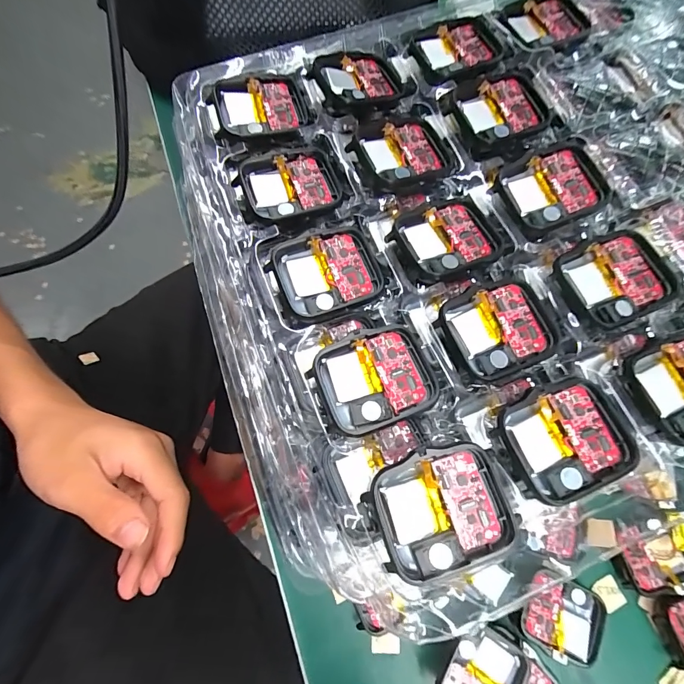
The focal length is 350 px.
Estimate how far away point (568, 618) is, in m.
0.186
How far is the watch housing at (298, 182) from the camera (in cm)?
16.4
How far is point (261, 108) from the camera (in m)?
0.171
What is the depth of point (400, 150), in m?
0.167
